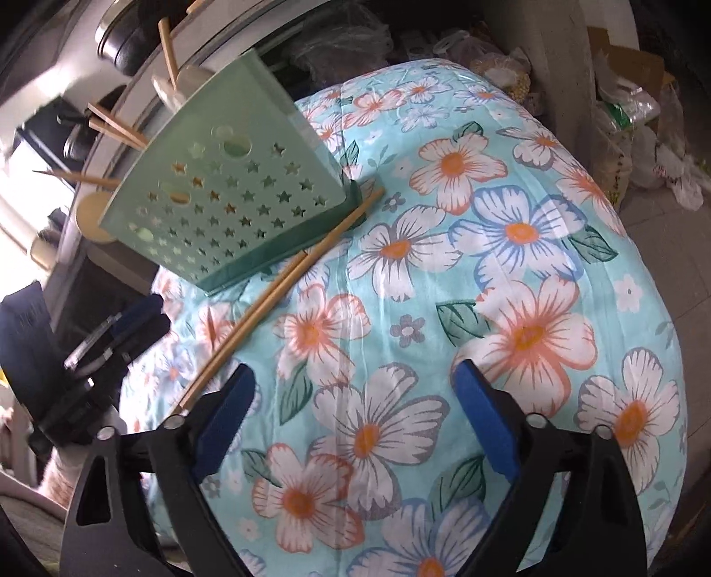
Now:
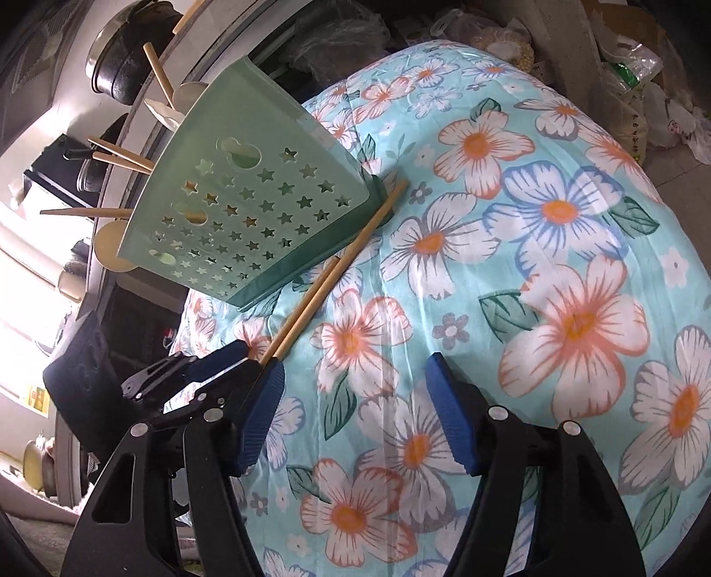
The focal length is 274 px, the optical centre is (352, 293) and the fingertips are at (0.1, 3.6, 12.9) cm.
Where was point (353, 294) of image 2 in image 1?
[319, 289]
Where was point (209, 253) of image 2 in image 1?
[186, 235]
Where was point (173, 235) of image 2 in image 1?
[155, 212]
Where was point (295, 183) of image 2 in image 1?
[278, 178]
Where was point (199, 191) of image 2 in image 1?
[187, 173]
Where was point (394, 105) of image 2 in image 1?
[383, 116]
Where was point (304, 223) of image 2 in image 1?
[280, 217]
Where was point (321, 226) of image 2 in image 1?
[296, 222]
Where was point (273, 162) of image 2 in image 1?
[261, 155]
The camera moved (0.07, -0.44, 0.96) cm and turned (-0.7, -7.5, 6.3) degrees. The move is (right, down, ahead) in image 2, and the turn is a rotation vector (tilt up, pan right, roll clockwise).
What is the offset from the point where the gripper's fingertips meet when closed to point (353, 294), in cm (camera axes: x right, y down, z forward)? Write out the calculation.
In image 1: (319, 289)
Lens distortion: small
Without the rotation = (319, 289) rotated by (0.7, 7.5, -6.3) degrees = (355, 287)
Shift in y = 287 - 294 = -7 px, too small to triangulate
Estimated depth: about 17.1 cm
Right of the camera = (x - centre x) * depth / focal length = (353 - 352) * 17.1 / 274 = 0.1 cm
Down from the camera = (y - centre y) * depth / focal length = (294 - 293) * 17.1 / 274 = 0.1 cm
From the fingertips = (right, down, depth) - fingertips = (0.1, 0.1, 17.1) - (0.1, 3.6, 12.9) = (0.0, -3.5, 4.2) cm
Is that point where the fingertips would close? no
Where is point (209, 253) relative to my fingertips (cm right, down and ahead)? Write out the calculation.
In image 1: (186, 235)
Lens distortion: too large to triangulate
Estimated depth: about 19.3 cm
Right of the camera: about -11.3 cm
Down from the camera: about -3.1 cm
From the fingertips = (right, down, depth) - fingertips = (-11.3, -3.1, 19.3) - (0.1, 3.6, 12.9) = (-11.4, -6.7, 6.4) cm
Is that point where the fingertips would close? no
